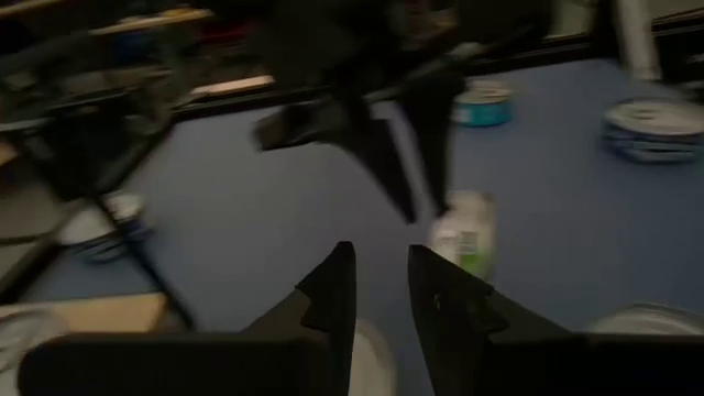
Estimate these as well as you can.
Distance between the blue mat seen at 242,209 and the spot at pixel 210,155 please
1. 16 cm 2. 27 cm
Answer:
1
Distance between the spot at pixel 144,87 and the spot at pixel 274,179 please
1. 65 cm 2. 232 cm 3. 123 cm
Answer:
2
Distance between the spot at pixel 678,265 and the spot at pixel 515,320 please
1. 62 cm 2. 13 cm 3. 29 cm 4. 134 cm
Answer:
3
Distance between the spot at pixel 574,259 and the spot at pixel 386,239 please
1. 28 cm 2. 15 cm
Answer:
2
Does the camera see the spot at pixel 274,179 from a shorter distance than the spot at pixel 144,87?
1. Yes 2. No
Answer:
1
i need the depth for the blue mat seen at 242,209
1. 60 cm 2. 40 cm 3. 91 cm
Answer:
2
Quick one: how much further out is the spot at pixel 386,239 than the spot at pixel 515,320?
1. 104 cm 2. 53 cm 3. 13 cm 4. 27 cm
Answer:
4
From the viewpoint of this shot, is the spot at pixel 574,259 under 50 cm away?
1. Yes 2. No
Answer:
1
